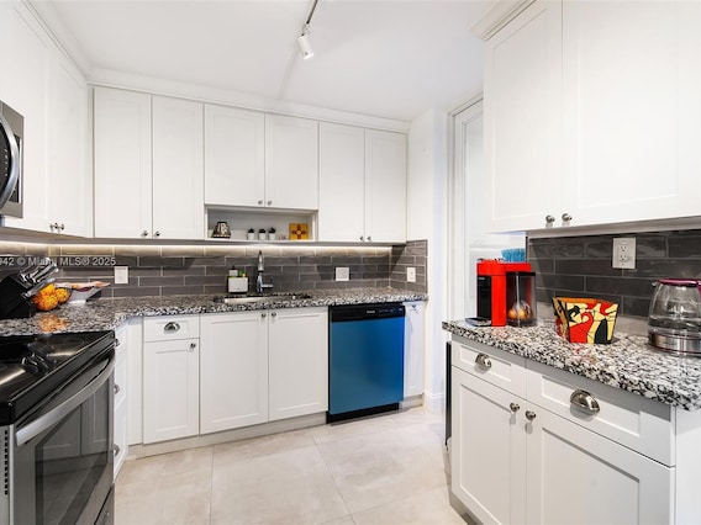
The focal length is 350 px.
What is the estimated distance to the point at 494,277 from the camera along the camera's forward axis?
1635 millimetres

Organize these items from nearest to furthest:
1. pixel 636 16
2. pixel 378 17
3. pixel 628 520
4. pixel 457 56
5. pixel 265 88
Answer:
1. pixel 628 520
2. pixel 636 16
3. pixel 378 17
4. pixel 457 56
5. pixel 265 88

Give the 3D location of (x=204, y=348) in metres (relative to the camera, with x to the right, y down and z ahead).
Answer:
(-0.96, 0.56, 2.32)

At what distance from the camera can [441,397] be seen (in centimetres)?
291

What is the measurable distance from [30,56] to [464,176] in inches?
108

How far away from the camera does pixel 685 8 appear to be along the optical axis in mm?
1042

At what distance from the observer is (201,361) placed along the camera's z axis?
2316mm

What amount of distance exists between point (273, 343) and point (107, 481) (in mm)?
1172

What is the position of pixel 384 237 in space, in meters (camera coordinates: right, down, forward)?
(0.31, -0.23, 3.16)

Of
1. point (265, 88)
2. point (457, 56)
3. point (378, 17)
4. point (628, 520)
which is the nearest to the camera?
point (628, 520)

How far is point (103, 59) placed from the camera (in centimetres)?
219

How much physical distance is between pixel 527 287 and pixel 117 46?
2597 mm

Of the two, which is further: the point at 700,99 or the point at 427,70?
the point at 427,70

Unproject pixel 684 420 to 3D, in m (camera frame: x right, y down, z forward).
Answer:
(0.85, 0.40, 0.89)

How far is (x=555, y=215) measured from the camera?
4.72 ft

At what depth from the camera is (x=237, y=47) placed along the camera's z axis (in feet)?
6.72

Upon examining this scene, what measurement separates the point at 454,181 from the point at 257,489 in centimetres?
256

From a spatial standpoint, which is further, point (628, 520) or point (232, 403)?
point (232, 403)

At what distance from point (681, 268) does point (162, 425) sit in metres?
2.79

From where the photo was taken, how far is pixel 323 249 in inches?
128

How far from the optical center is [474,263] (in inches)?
108

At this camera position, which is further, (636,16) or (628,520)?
(636,16)

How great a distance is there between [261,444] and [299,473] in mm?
462
